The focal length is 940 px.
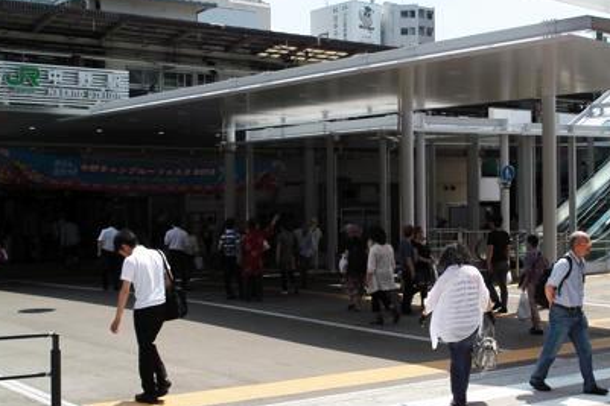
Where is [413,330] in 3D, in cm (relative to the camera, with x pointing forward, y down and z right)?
(1557, 212, 179)

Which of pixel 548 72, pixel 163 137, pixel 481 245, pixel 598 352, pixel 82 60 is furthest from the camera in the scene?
pixel 82 60

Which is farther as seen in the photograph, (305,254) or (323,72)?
(305,254)

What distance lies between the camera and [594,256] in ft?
85.2

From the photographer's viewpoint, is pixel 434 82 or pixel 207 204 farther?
pixel 207 204

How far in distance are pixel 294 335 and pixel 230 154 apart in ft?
45.2

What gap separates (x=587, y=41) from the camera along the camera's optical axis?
44.7 ft

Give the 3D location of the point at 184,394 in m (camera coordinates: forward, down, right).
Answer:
(10.76, 2.13, -1.32)

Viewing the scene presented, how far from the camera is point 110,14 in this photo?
120ft

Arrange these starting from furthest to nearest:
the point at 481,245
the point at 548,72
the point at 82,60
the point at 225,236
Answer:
the point at 82,60 > the point at 481,245 > the point at 225,236 > the point at 548,72

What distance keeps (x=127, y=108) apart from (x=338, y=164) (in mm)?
11073

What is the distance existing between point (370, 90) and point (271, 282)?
768 cm

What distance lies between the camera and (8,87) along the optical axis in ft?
83.4

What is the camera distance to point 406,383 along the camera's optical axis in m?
11.2

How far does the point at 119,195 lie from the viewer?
33500 millimetres

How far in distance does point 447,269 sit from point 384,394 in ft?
5.99

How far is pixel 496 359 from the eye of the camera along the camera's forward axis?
1189 cm

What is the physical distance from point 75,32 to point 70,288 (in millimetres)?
17325

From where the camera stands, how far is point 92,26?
38008 millimetres

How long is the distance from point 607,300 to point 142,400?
39.4 feet

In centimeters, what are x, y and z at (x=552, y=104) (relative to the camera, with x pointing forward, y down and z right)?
(1842, -198, 495)

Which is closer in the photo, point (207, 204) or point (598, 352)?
point (598, 352)

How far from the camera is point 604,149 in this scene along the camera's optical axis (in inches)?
1504
